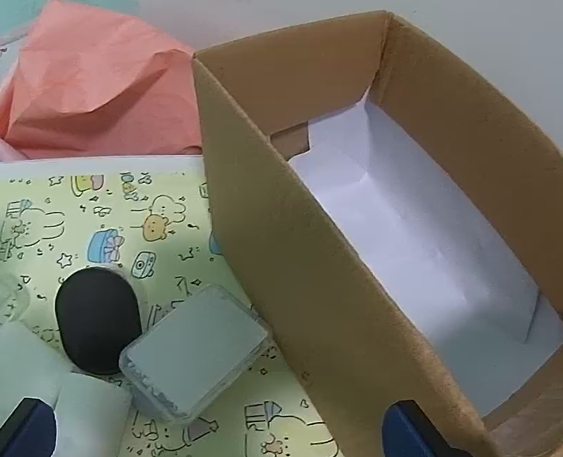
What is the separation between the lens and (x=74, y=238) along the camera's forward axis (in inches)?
10.58

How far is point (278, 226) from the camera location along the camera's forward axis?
0.192m

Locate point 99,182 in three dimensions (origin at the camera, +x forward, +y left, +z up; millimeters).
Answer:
(299, 134, 37)

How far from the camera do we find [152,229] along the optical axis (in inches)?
11.20

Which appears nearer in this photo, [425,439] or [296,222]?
[425,439]

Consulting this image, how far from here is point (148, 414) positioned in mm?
208

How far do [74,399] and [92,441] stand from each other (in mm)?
23

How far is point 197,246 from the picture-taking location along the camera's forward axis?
0.929ft

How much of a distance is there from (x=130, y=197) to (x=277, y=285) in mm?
143

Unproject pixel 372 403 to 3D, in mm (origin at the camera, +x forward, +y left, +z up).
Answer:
(170, -41, -73)

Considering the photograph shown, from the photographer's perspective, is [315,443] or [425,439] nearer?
[425,439]

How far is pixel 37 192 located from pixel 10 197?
0.072 ft

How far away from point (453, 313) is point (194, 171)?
0.724ft

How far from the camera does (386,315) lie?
0.144 meters

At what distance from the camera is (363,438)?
0.620 ft

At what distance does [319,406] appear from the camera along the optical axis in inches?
8.74

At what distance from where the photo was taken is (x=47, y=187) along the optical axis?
0.287 m

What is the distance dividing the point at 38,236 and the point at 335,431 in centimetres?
23.1

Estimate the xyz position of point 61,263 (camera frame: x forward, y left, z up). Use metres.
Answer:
(0.257, 0.144, -0.021)

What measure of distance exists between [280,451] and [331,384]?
0.180ft
